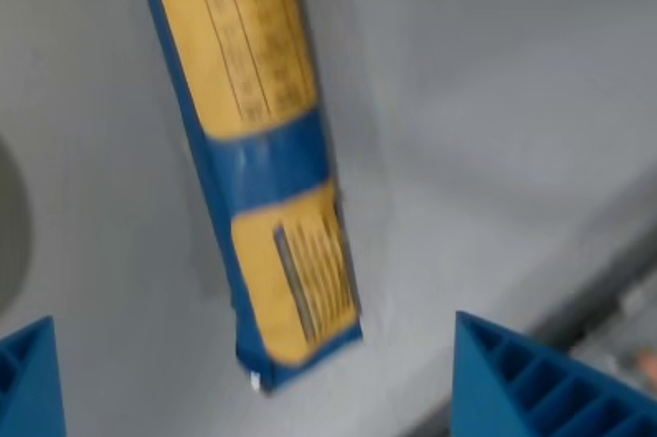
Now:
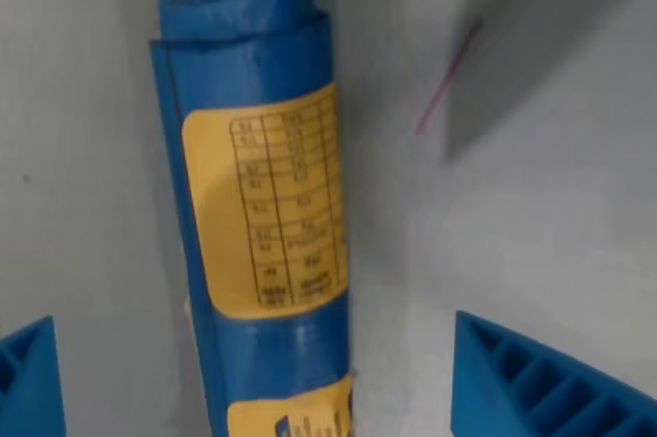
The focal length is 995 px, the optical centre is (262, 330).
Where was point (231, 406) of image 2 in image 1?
[233, 221]
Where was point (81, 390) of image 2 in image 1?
[108, 242]
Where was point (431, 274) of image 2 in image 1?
[395, 93]
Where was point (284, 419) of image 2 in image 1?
[279, 225]
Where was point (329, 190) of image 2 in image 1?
[286, 9]
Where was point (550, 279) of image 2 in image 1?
[501, 82]
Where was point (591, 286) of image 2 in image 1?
[538, 84]
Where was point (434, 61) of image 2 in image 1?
out of view
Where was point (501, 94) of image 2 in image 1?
out of view
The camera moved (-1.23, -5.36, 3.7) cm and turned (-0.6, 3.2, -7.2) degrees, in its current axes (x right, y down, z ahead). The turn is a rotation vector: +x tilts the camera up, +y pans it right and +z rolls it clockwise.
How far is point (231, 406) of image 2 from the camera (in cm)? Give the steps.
Match in image 1: (233, 221)
Lens distortion: small
Corrected for the turn = (233, 221) rotated by (0.6, -3.2, 7.2) degrees = (192, 204)
Parallax in y = 204 - 406 = -202 px
Pixels from centre = 204 - 330 = -126 px
Depth = (focal length * move down - pixels from centre * move ahead) / parallax = (995 * (-5.36) - (-126) * 3.7) / (-202) = (-5333.2 - (-466.2)) / (-202) = -4867 / (-202) = 24.1 cm
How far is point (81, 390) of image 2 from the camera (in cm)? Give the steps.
Match in image 1: (108, 242)
Lens distortion: small
Corrected for the turn = (108, 242) rotated by (0.6, -3.2, 7.2) degrees = (64, 208)
Parallax in y = 208 - 390 = -182 px
Pixels from centre = 208 - 330 = -122 px
Depth = (focal length * move down - pixels from centre * move ahead) / parallax = (995 * (-5.36) - (-122) * 3.7) / (-182) = (-5333.2 - (-451.4)) / (-182) = -4881.8 / (-182) = 26.8 cm
